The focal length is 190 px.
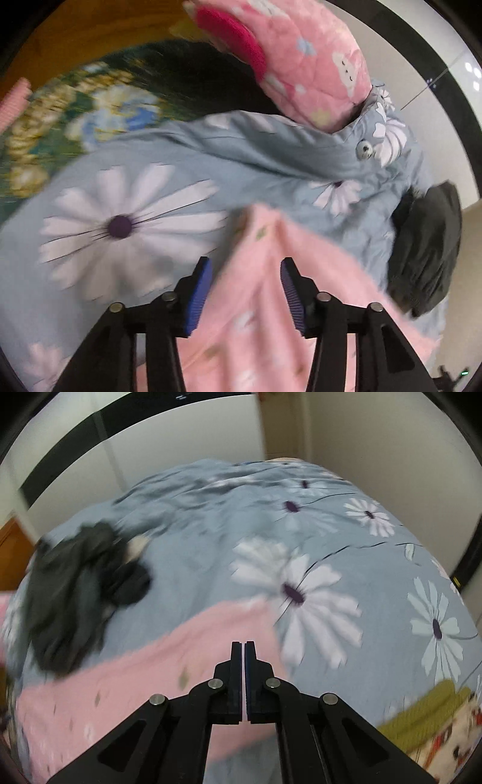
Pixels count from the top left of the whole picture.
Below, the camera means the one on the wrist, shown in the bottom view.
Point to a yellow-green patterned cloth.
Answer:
(422, 717)

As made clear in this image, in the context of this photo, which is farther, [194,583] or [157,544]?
[157,544]

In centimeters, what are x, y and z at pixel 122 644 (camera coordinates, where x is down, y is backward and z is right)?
(8.4, -29.0, -22.0)

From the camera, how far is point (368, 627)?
23.0 cm

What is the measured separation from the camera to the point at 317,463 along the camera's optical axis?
1766mm

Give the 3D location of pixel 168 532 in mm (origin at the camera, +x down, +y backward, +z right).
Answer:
(-180, -455, -193)

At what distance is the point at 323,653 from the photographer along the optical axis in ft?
0.743

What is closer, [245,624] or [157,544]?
[245,624]

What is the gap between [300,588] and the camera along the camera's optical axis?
0.291m

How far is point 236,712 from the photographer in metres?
0.065

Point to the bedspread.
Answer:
[301,590]

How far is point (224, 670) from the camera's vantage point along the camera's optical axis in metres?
0.093

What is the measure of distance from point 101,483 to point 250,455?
3.588 ft

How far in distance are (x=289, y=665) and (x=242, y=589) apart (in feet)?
0.411

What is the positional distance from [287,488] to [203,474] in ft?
1.026

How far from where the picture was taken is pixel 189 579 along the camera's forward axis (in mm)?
348

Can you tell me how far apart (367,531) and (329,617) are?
26.9 cm

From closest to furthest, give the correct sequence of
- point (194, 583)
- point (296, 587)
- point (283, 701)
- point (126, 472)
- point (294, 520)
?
point (283, 701)
point (296, 587)
point (194, 583)
point (294, 520)
point (126, 472)

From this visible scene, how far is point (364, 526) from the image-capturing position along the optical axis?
357mm
